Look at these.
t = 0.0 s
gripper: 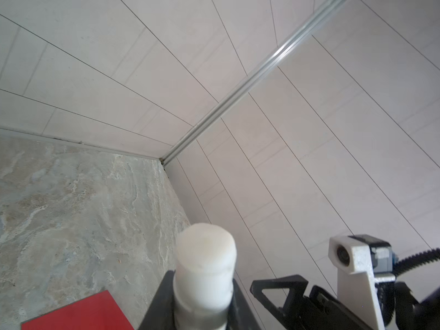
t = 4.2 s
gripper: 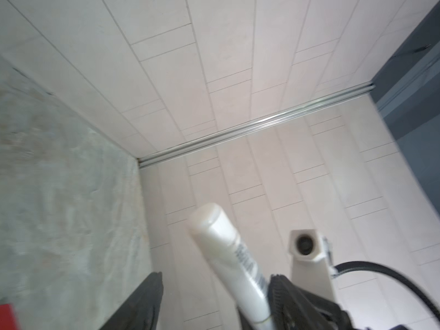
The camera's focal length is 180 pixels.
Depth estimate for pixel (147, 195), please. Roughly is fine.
Approximately 726 millimeters
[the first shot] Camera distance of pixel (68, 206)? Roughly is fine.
Approximately 350 millimeters
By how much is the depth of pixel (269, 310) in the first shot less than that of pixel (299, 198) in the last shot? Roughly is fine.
414 millimeters
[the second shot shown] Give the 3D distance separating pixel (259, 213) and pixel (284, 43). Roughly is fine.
Approximately 485 millimeters
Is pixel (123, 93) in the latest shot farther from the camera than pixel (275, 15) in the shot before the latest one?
No
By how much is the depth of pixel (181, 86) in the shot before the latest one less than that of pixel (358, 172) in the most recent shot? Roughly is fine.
114 millimeters
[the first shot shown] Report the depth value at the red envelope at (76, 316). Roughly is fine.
Approximately 262 millimeters
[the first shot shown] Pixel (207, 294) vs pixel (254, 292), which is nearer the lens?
Pixel (207, 294)
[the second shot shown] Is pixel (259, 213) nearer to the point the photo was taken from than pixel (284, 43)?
No
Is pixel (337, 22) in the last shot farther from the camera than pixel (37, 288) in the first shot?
Yes
